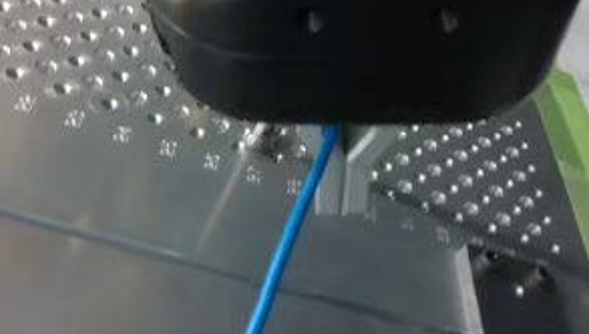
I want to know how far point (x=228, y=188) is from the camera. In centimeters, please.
26.7 centimeters
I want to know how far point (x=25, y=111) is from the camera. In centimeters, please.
25.1 centimeters
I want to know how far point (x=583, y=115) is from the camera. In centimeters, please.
44.6 centimeters
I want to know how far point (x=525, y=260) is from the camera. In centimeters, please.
31.4 centimeters
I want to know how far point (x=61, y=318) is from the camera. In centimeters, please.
20.1 centimeters
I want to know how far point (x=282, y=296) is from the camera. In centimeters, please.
24.1 centimeters
